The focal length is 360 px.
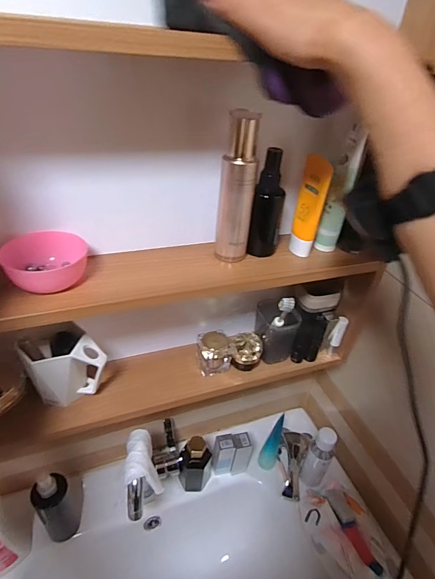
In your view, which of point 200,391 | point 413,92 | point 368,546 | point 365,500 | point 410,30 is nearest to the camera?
point 413,92

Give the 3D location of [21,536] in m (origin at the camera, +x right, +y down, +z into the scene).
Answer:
(-0.351, 0.442, 0.647)

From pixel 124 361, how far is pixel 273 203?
33.9 centimetres

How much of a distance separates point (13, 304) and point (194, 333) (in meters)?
0.305

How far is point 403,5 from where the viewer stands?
1.357ft

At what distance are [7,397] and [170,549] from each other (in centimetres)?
55.7

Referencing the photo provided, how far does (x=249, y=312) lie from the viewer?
62.7 cm

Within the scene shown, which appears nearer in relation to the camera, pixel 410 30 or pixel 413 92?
pixel 413 92

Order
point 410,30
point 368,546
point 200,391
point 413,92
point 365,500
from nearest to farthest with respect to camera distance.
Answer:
point 413,92 → point 410,30 → point 200,391 → point 368,546 → point 365,500

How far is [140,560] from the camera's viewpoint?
2.557 feet

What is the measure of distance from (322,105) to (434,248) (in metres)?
0.144

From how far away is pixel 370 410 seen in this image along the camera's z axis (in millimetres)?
722

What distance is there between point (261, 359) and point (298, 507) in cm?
37.1

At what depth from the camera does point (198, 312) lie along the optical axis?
1.968 ft

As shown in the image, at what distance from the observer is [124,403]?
21.19 inches

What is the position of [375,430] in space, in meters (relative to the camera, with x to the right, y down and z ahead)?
(0.313, 0.279, 0.714)

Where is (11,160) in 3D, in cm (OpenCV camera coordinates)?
(-21.3, -13.4, 37.4)

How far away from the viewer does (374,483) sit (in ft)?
2.382

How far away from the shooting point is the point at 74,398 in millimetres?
508

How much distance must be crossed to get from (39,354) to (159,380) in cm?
18.3

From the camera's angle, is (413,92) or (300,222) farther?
(300,222)

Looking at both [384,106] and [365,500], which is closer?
[384,106]

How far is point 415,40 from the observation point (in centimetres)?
40.4
